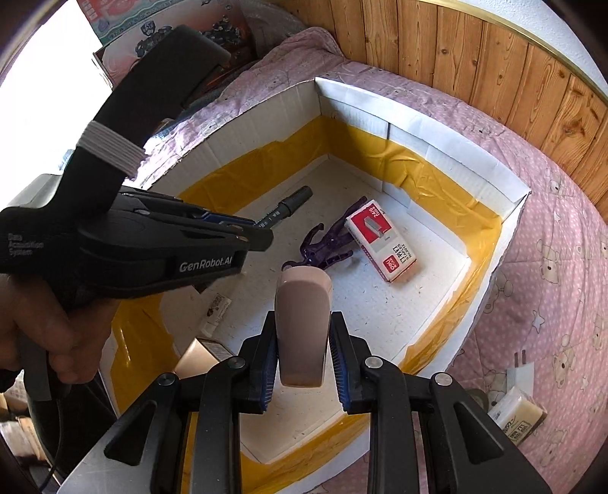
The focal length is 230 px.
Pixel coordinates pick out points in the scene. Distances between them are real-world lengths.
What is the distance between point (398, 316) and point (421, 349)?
57 millimetres

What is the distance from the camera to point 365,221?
0.683 feet

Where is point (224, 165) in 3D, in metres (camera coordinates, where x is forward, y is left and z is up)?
(0.196, 0.073, 0.085)

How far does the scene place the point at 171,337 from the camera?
0.739ft

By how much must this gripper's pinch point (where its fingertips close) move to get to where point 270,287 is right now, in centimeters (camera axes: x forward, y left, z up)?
(10.2, 3.5, 0.7)

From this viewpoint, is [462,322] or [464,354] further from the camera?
[464,354]

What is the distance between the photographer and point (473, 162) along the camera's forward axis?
0.13 meters

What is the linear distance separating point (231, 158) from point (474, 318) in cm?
22.0

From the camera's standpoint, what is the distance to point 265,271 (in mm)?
240

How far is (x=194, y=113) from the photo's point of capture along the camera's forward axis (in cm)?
44.9

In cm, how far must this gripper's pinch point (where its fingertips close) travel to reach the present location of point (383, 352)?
10.2

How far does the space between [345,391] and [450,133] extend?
0.17 metres

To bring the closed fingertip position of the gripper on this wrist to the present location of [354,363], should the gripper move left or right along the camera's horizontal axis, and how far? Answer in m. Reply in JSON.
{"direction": "right", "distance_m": 0.018}

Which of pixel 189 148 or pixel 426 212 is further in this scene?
pixel 189 148

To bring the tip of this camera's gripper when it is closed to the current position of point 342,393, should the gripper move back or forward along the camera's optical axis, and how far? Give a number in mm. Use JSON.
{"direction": "back", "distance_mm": 55}

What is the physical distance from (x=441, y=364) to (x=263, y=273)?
18.8 cm

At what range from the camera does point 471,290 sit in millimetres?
129

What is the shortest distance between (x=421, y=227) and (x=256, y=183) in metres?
0.18

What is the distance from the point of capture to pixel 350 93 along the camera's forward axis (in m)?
0.17

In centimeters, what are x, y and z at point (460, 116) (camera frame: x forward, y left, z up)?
(29.7, -28.7, 25.9)

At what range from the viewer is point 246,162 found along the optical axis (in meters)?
0.21

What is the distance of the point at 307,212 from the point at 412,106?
29.9 centimetres

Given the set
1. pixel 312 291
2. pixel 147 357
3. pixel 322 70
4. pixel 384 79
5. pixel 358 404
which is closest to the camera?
pixel 358 404

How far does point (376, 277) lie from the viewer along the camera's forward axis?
216mm

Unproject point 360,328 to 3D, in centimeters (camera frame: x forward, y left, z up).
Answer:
(20.1, -5.1, -6.4)

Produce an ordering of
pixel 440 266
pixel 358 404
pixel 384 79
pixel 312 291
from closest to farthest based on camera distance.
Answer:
pixel 358 404
pixel 312 291
pixel 440 266
pixel 384 79

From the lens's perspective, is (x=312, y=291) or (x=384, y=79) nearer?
(x=312, y=291)
